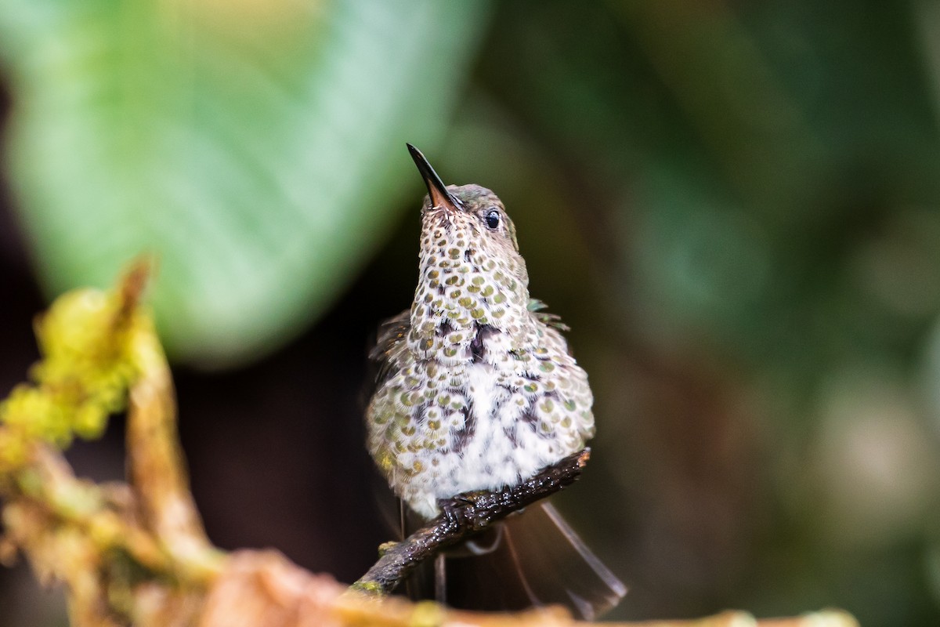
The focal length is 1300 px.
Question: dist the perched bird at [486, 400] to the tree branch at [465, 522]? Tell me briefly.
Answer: ~2.2 cm

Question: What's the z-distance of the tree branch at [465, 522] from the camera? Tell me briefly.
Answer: The camera is 21.6 cm from the tree branch at [465, 522].

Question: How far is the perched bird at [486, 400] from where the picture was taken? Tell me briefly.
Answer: The depth is 21.1 cm.

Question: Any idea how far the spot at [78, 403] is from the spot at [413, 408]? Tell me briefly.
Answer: Roughly 14.0 cm in a straight line.

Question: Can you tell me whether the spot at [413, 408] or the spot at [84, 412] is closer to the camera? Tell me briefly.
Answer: Looks like the spot at [413, 408].

